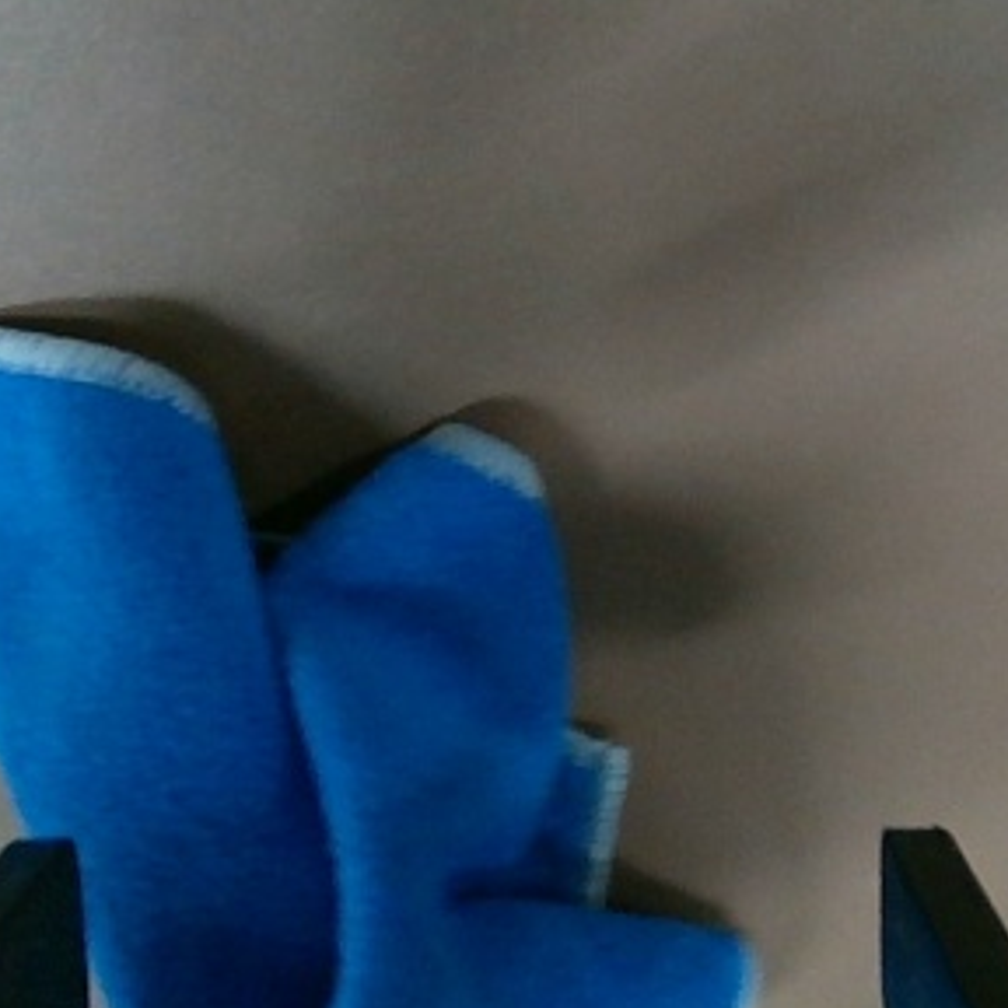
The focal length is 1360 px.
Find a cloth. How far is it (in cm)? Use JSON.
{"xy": [327, 789], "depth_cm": 21.0}
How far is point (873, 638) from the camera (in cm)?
24.4
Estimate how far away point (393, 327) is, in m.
0.218
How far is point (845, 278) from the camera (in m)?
0.207
